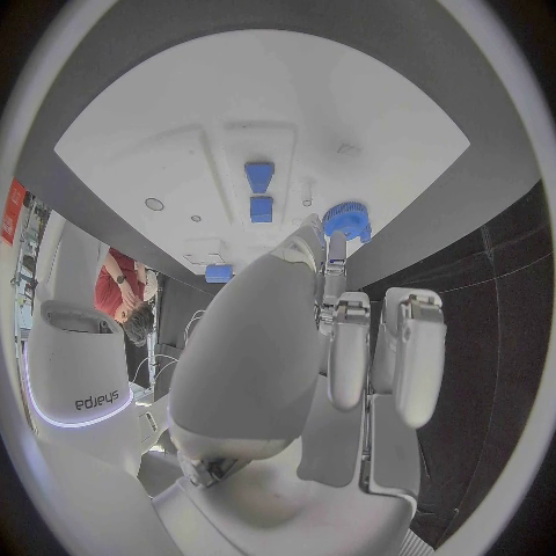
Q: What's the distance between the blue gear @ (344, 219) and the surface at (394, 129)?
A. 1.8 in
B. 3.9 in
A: B
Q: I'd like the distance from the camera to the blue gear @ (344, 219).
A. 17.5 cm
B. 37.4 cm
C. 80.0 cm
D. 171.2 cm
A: A
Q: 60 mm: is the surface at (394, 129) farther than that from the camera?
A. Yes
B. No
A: A
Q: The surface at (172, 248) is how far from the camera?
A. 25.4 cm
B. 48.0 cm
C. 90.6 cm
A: A
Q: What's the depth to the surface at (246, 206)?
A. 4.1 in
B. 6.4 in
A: B
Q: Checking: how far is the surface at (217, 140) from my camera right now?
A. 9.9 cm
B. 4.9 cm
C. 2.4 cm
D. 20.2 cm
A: A
